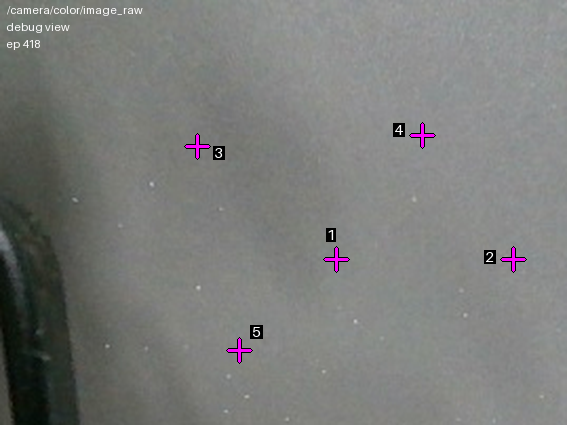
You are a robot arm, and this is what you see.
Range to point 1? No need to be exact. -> Around 274 mm
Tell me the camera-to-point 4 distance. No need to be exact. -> Around 269 mm
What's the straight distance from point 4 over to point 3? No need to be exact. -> Around 74 mm
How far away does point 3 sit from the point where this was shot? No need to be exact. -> Around 278 mm
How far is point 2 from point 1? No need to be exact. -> Around 59 mm
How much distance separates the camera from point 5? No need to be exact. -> Around 280 mm
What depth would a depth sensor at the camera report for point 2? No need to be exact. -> Around 267 mm
